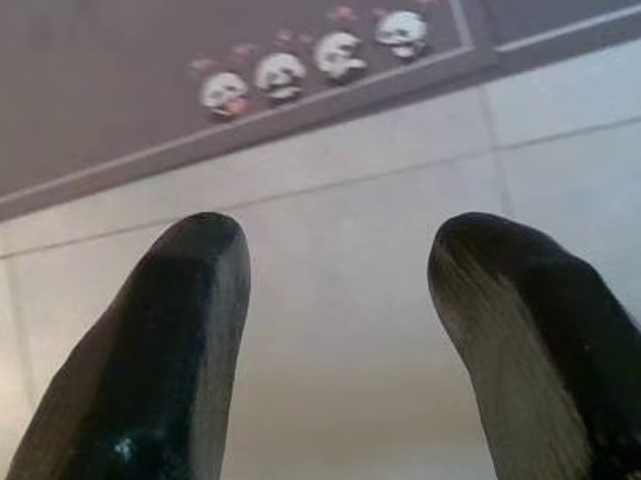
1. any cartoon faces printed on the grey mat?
yes, panda-like ones
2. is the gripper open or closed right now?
The gripper is open, with a wide gap between its fingers.
3. What's the distance to the point at (x=532, y=65) from the camera position?
595 millimetres
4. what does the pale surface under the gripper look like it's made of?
light-coloured tiles
5. Give the depth of the point at (x=379, y=189) relative to the camera.
634 millimetres
6. Tell me if the tiled floor at (x=314, y=213) is beyond 1400 millimetres from the camera. (yes/no)
no
